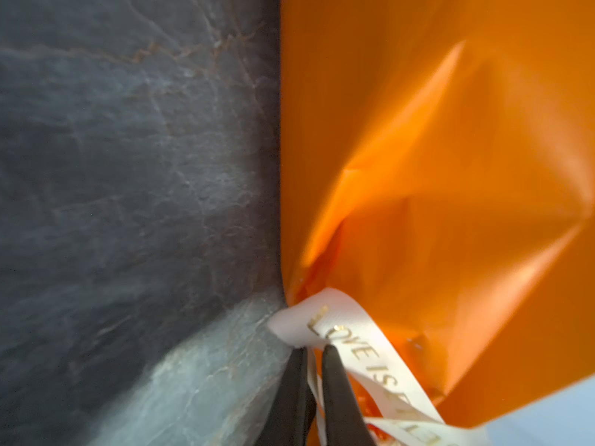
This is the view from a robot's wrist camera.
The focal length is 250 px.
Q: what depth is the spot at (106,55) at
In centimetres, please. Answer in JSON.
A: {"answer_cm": 6.7}
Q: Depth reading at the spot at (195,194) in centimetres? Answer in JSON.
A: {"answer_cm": 8.9}
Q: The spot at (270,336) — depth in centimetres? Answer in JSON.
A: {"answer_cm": 12.9}
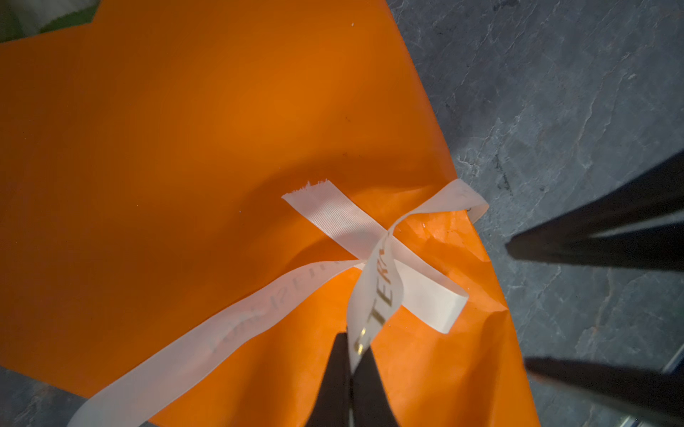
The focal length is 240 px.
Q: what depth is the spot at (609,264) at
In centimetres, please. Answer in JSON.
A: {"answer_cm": 9.8}
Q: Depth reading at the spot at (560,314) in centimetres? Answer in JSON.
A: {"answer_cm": 21.3}
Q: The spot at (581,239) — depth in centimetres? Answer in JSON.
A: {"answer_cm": 9.1}
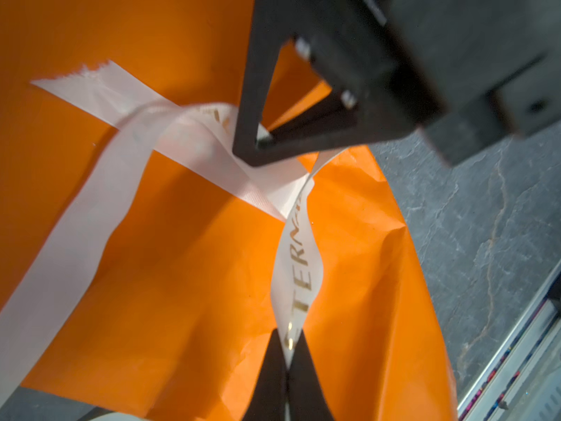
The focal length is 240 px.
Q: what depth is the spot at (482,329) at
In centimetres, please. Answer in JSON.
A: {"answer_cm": 23.1}
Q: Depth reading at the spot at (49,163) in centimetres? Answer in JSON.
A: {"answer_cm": 11.0}
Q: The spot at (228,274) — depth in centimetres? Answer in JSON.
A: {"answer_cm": 13.6}
